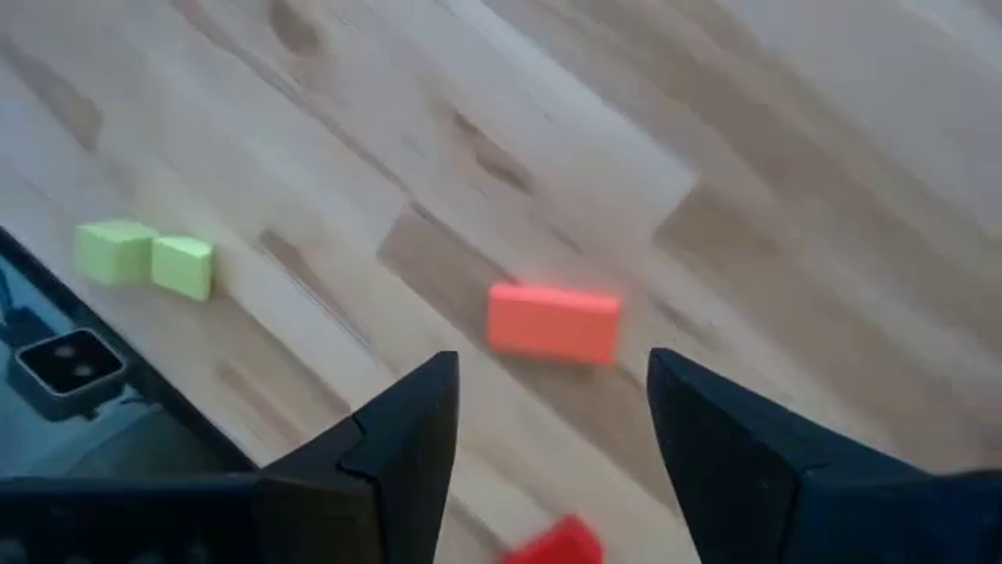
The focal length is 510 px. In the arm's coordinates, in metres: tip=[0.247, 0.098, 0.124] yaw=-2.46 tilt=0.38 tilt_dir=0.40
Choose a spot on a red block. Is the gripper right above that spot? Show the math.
Red block: pixel (565, 539)
Going straight down, the gripper lands at: (642, 254)
Error right in the picture ≈ -0.029 m
Error up in the picture ≈ -0.162 m
Picture right, in the arm's axes = (cos(yaw), sin(yaw)) = (cos(-2.46), sin(-2.46)) = (-0.777, -0.630)
Picture up, in the arm's axes = (-sin(yaw), cos(yaw)) = (0.630, -0.777)
Move = error right * picture right + error up * picture up = -0.029 * (-0.777, -0.630) + (-0.162) * (0.630, -0.777) = (-0.080, 0.144) m
New position = tip + move = (0.247, 0.098) + (-0.080, 0.144) = (0.167, 0.242) m
Length of the move = sqrt((-0.080)^2 + 0.144^2) = 0.165 m
Lined up (within 0.02 m)? 0.165 >= 0.02, so no
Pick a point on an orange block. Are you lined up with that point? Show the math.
Orange block: pixel (548, 321)
Going straight down, the gripper lands at: (642, 254)
Error right in the picture ≈ -0.038 m
Error up in the picture ≈ -0.031 m
Picture right, in the arm's axes = (cos(yaw), sin(yaw)) = (cos(-2.46), sin(-2.46)) = (-0.777, -0.630)
Picture up, in the arm's axes = (-sin(yaw), cos(yaw)) = (0.630, -0.777)
Move = error right * picture right + error up * picture up = -0.038 * (-0.777, -0.630) + (-0.031) * (0.630, -0.777) = (0.010, 0.048) m
New position = tip + move = (0.247, 0.098) + (0.010, 0.048) = (0.257, 0.146) m
Length of the move = sqrt(0.010^2 + 0.048^2) = 0.049 m
Lined up (within 0.02 m)? 0.049 >= 0.02, so no
